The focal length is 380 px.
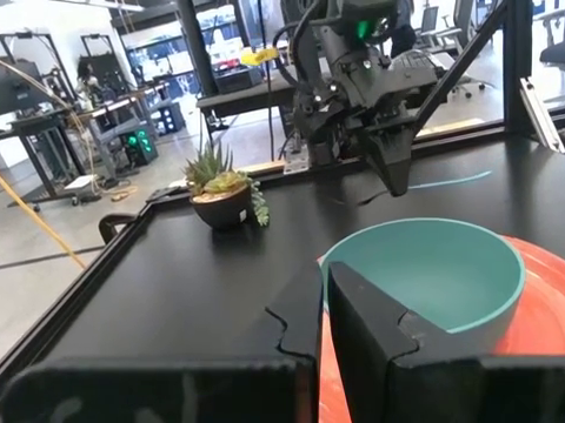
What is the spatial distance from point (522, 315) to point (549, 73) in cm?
348.6

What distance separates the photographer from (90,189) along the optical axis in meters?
3.976

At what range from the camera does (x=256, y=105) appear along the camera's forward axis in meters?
1.134

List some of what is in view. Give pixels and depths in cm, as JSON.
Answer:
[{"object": "bowl", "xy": [429, 276], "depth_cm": 33.9}]

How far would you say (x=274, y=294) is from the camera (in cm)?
43.5

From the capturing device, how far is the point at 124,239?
0.666 meters

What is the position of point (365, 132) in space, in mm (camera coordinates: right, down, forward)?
(84, -80, 383)

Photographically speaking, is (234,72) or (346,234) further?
(234,72)

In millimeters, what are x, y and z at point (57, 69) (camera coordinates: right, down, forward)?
(-2333, -1469, 3983)

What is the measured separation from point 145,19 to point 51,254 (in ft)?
10.690

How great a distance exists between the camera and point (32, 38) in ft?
12.905

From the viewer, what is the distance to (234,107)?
1.158 m

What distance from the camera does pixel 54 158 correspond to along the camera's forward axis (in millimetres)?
4087

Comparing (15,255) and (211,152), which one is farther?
(15,255)

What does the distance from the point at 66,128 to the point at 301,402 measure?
4729 mm

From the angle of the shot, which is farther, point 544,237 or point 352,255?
point 544,237

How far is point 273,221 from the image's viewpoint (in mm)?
610

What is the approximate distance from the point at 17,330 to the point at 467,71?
8.166 feet
